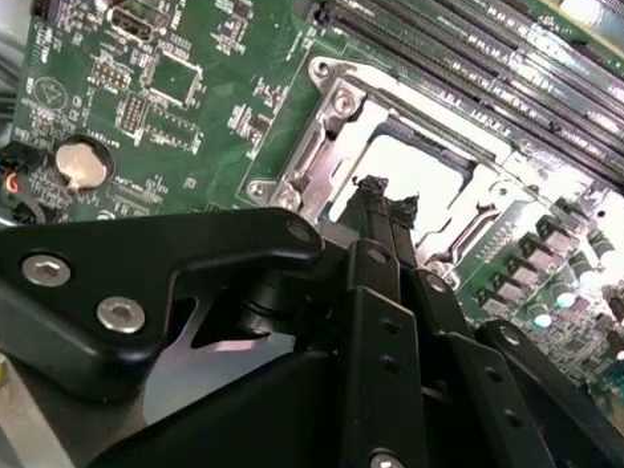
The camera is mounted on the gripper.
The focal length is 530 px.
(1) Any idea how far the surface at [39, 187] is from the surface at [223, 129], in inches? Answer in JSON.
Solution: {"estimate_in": 3.4}
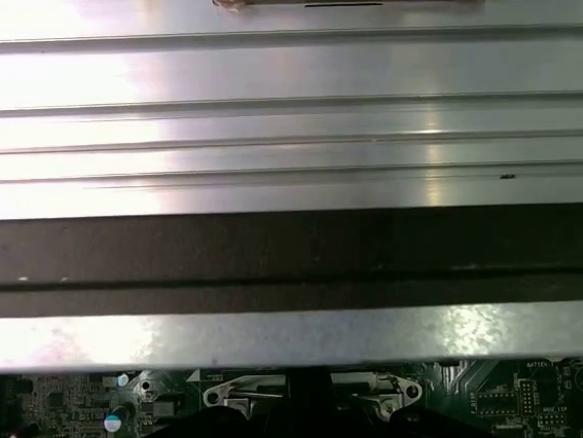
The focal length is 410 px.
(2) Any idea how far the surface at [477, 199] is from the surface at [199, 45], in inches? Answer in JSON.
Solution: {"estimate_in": 7.1}
